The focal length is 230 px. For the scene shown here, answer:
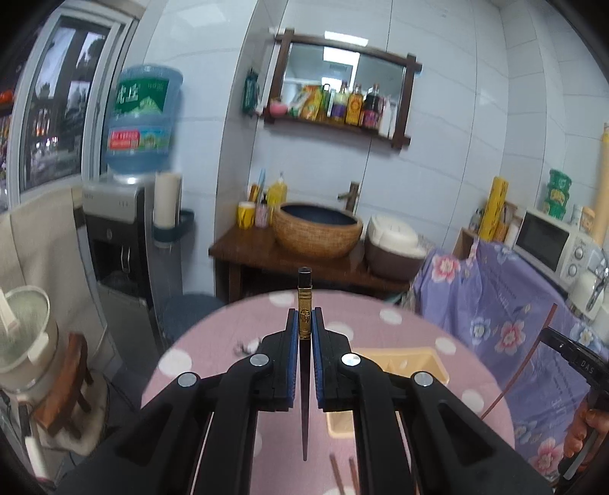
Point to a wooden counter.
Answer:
[246, 248]

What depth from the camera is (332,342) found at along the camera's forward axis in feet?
0.291

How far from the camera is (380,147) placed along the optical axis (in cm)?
106.5

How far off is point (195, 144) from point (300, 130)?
0.548m

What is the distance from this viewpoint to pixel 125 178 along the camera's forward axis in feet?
1.909

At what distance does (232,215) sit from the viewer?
1.035 meters

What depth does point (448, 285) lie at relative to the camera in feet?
2.606

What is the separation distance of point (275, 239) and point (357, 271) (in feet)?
1.248

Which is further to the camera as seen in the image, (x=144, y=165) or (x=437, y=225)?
(x=437, y=225)

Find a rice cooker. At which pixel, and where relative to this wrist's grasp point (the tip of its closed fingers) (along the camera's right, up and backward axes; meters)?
(392, 244), offset (0.301, 0.073, -0.634)

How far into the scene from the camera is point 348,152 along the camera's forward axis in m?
1.090

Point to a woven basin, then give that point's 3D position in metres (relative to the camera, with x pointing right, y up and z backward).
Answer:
(315, 227), at (0.037, 0.096, -0.812)

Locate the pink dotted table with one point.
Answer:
(228, 343)

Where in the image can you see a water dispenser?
[124, 227]

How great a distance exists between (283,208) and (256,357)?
37.77 inches

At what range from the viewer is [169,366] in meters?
0.350

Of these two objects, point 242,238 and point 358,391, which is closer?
point 358,391

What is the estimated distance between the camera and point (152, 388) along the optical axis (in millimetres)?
292

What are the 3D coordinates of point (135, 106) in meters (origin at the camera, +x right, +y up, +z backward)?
(-0.526, 0.462, -0.464)

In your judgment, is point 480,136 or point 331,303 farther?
point 480,136

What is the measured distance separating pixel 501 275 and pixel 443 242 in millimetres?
485

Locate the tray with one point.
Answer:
(411,361)

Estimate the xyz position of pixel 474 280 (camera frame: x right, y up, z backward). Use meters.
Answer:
(0.760, -0.111, -0.844)
